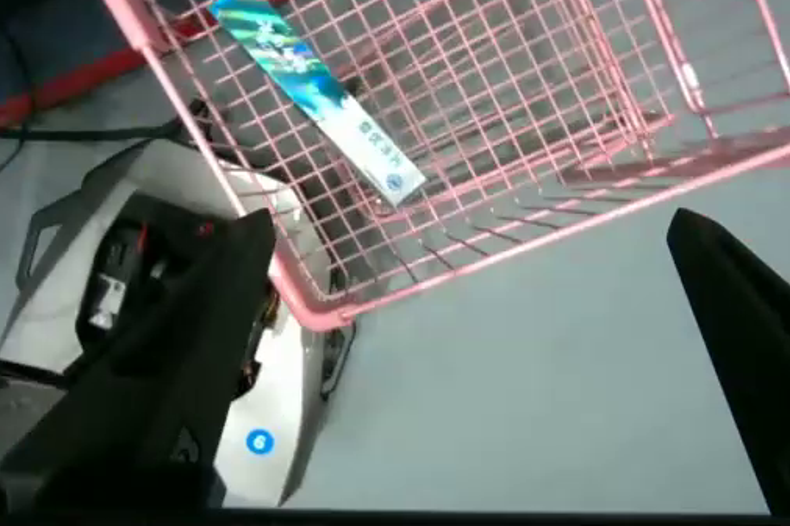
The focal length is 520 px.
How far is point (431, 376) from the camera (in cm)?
108.6
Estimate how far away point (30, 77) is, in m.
1.024
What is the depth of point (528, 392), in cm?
110.8
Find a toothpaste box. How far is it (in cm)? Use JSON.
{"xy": [249, 17], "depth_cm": 43.2}
